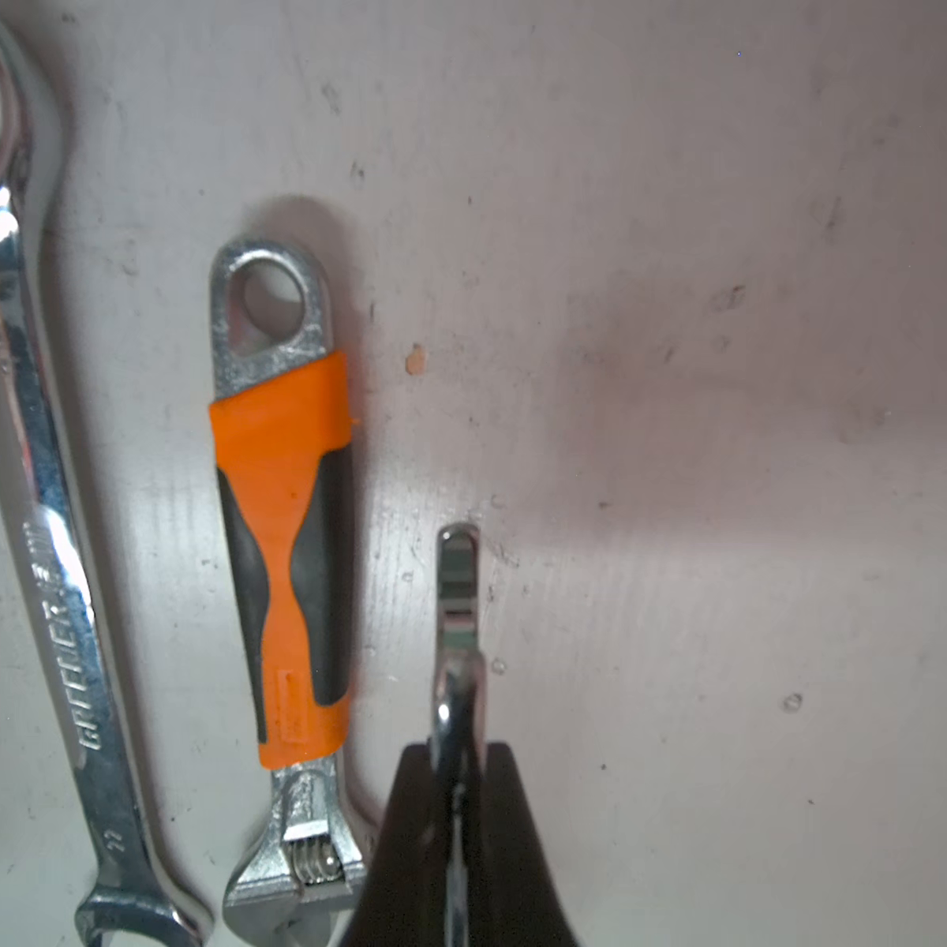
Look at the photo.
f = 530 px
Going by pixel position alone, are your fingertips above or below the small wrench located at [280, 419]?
below

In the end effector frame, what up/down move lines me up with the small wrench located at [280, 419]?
up by 50 mm

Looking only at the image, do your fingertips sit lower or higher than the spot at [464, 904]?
higher

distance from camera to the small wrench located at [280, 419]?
approx. 105 mm

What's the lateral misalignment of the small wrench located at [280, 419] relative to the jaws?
left by 39 mm

